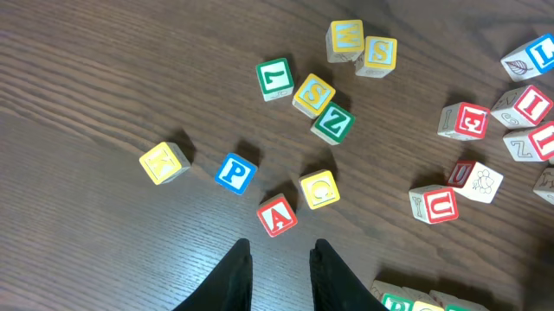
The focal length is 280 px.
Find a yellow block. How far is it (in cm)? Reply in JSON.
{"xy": [318, 185], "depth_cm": 26.4}
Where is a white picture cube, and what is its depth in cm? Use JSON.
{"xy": [524, 104], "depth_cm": 26.8}
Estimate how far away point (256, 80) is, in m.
0.30
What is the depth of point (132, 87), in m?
0.29
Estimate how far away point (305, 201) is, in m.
0.29
